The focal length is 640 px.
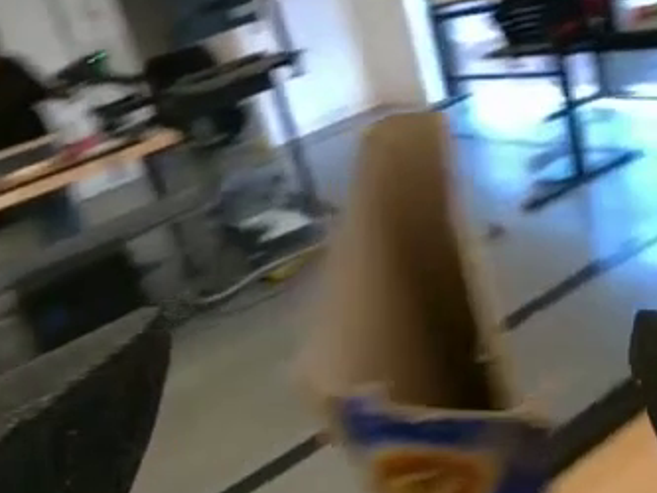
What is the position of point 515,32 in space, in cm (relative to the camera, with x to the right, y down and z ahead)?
(77.2, -88.1, 257.7)

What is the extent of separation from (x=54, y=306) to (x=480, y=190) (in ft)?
7.265

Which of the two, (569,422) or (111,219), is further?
(111,219)

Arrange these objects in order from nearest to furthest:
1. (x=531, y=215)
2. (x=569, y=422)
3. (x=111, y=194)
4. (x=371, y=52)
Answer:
(x=569, y=422) → (x=531, y=215) → (x=111, y=194) → (x=371, y=52)

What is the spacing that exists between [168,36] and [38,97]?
0.740m

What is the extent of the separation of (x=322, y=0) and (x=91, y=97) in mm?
2509

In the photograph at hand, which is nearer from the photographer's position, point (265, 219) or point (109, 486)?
point (109, 486)

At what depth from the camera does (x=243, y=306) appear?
3.012 meters

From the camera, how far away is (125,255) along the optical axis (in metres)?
2.672

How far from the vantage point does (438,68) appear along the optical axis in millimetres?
5100

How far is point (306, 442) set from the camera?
197.9 centimetres

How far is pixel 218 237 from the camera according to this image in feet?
11.771

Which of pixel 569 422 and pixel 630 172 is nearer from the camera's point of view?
pixel 569 422

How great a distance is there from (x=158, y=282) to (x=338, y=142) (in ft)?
7.642

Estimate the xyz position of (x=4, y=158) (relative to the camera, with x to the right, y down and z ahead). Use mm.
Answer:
(-1406, -383, 2766)

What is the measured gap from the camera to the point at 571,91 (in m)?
3.055

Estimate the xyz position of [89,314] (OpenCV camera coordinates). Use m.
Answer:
(-0.978, 0.277, 2.635)

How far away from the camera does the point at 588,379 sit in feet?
6.211

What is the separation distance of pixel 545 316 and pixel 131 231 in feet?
5.869

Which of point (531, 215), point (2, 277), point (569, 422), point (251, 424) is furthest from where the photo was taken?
point (531, 215)

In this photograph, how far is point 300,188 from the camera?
401.9 centimetres

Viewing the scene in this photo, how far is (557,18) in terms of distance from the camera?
2.424m

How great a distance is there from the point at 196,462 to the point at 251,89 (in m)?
1.926
